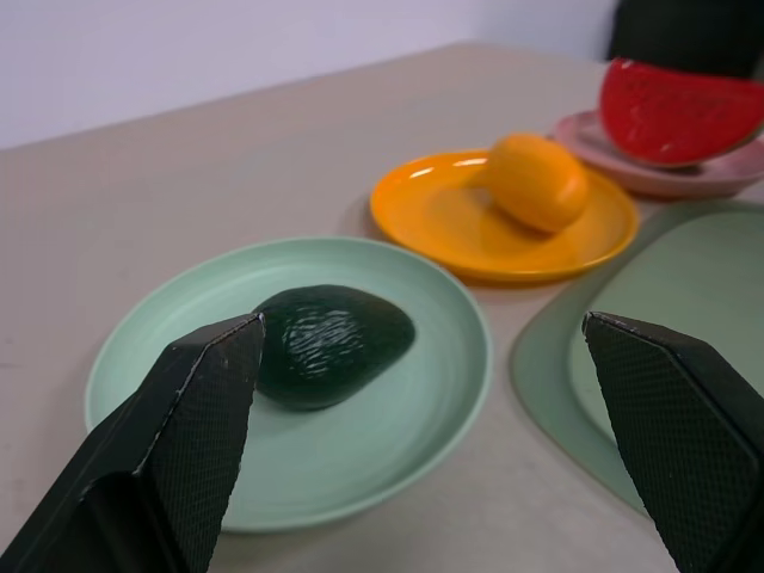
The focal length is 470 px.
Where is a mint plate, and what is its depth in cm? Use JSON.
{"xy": [394, 418], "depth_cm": 20.3}
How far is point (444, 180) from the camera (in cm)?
38.1
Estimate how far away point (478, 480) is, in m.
0.180
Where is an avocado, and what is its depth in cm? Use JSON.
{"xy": [331, 342], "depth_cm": 19.9}
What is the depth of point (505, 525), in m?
0.166
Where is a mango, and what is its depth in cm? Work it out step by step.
Position in the image: (537, 179)
Edges: (506, 215), (563, 148)
Span in the image = √((563 − 506)² + (215 − 148)²) = 88 px
Real span ≈ 5.8 cm
Distance = focal length × real span ÷ span in the image = 470 × 5.8 ÷ 88 = 31.0 cm
